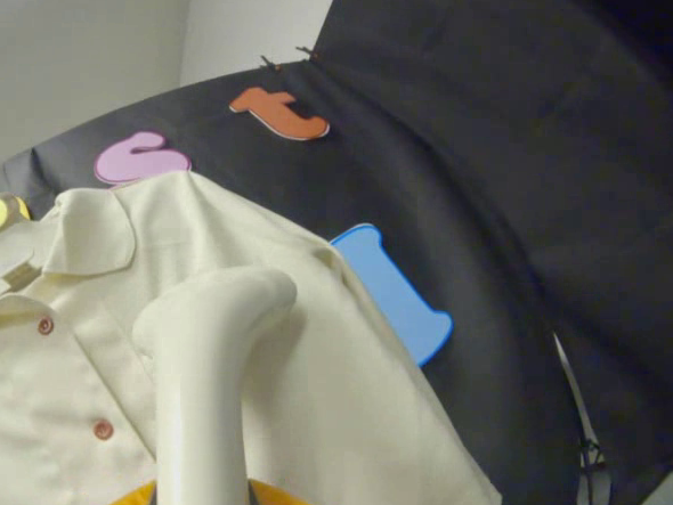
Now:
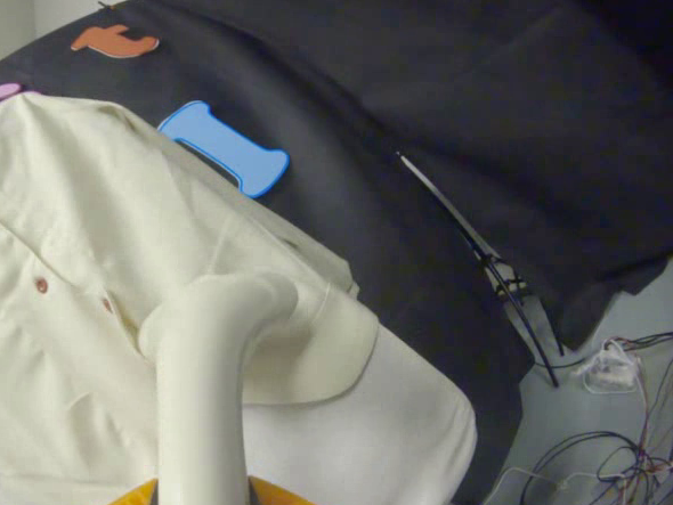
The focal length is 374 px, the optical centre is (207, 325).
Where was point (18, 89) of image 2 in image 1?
[161, 144]
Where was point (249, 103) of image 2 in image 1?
[419, 237]
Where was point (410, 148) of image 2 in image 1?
[562, 323]
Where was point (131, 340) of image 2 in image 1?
out of view
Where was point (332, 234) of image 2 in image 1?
[472, 419]
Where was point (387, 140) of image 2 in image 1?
[545, 311]
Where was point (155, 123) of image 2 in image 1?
[316, 239]
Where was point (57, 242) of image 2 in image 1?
hidden
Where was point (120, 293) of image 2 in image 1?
out of view
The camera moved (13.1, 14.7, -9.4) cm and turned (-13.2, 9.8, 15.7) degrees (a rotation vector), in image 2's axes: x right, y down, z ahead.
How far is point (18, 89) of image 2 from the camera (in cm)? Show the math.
Match in image 1: (161, 144)
Lens distortion: too large to triangulate
Depth ≈ 70.2 cm
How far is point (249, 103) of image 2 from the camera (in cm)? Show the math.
Match in image 1: (419, 237)
Lens distortion: too large to triangulate
Depth ≈ 71.1 cm
